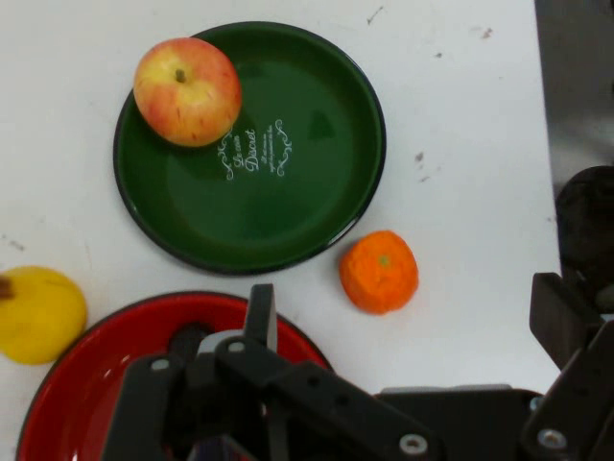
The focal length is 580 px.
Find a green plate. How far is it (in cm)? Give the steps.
Position in the image: (252, 202)
Opposite edges: (152, 239), (351, 61)
Size in the image = sqrt((351 - 152)**2 + (239 - 61)**2) = 267 px
Real size ~ 22.0 cm
Distance = focal length * real size / size in the image = 580 * 22.0 / 267 = 47.8 cm
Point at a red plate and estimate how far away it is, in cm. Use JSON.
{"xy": [71, 408], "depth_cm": 43.8}
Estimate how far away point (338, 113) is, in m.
0.498
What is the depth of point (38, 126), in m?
0.517
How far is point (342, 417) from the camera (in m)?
0.102
